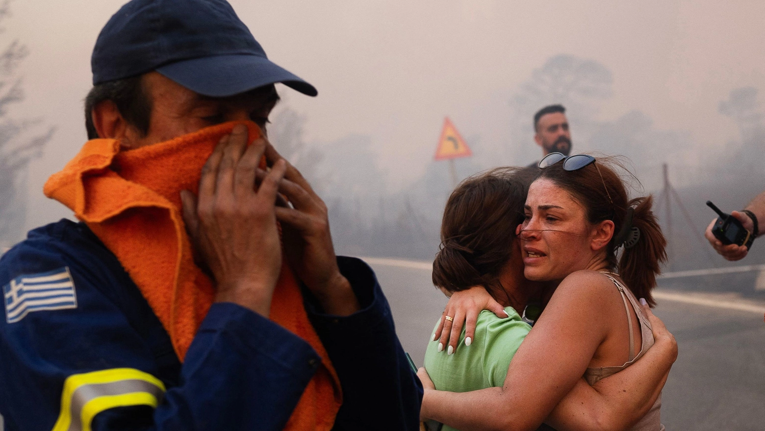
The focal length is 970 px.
- Length of the straight line joining the thin tank top strap located at column 627, row 314 and the black walkie-talkie located at column 730, row 229? (Unit: m) Tell me briefly.
- It comes to 0.89 metres.
- Depth check: which is nearer the camera, the black walkie-talkie located at column 730, row 229 or the thin tank top strap located at column 627, row 314? Tell me briefly.
- The thin tank top strap is nearer the lens.
- Tell me how far into the scene the sunglasses on head located at column 573, row 165 sits, measured from the camera. (Unit: m) Tell me briefly.
- It's roughly 1.90 metres from the lens.
- I'd like to know the distance between the sunglasses on head located at column 573, row 165 and the spot at column 301, row 277. (Unit: m) Tell me briefly.
- 0.72 metres or so.
- What is the depth value of the spot at column 183, row 163? (Unit: m) Tell me briefly.
- The depth is 1.34 metres.
- Need depth of the spot at column 43, row 271 from the camera. (Unit: m) Tell me briefly.
- 1.28 metres from the camera.
- Judging from the image, how far is the spot at column 242, row 346 from the spot at column 183, row 163? (Unit: m) Tell me briefly.
- Straight line: 0.27 metres.
